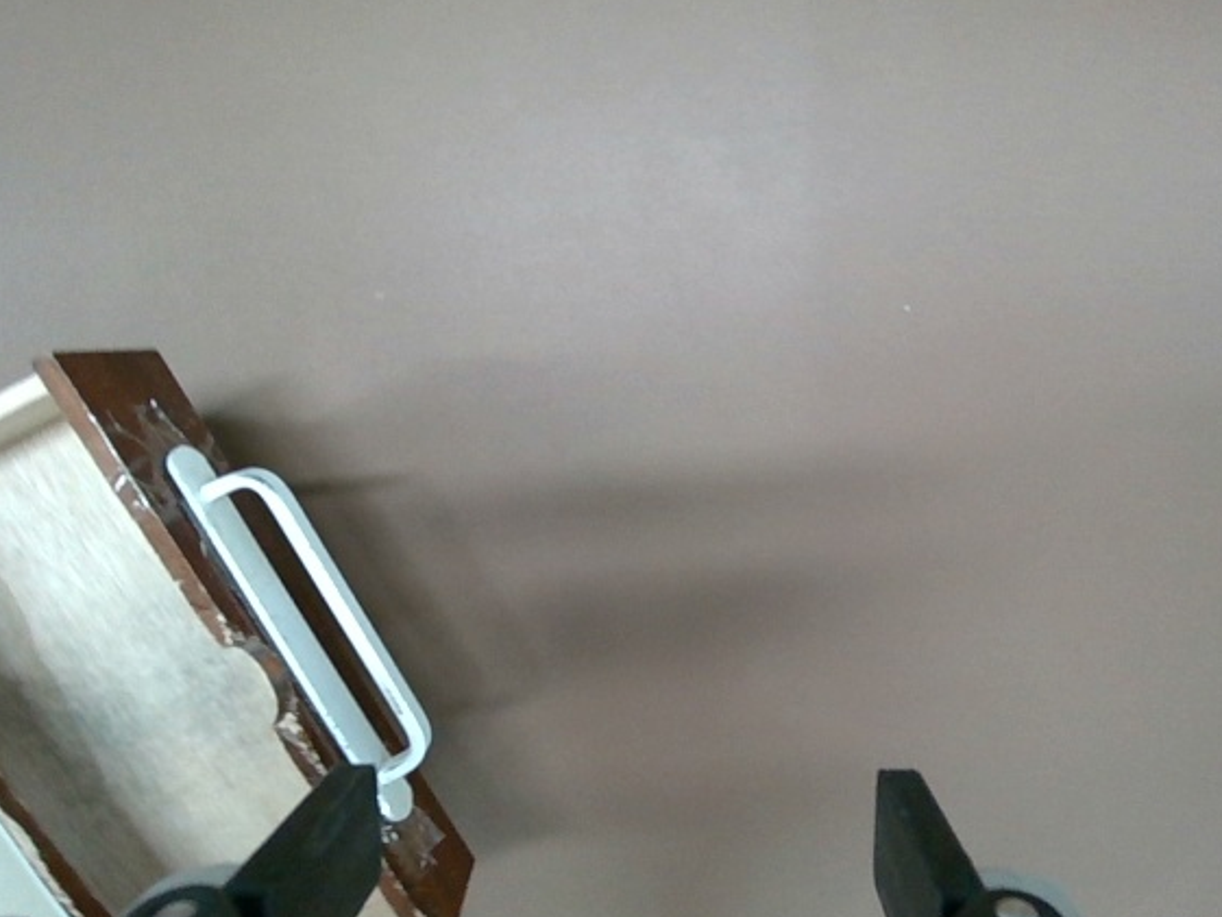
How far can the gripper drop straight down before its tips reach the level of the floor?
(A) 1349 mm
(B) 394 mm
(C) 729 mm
B
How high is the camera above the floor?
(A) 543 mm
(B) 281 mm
A
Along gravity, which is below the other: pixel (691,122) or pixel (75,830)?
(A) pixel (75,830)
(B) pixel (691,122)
B
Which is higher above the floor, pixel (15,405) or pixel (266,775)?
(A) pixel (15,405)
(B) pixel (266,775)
A
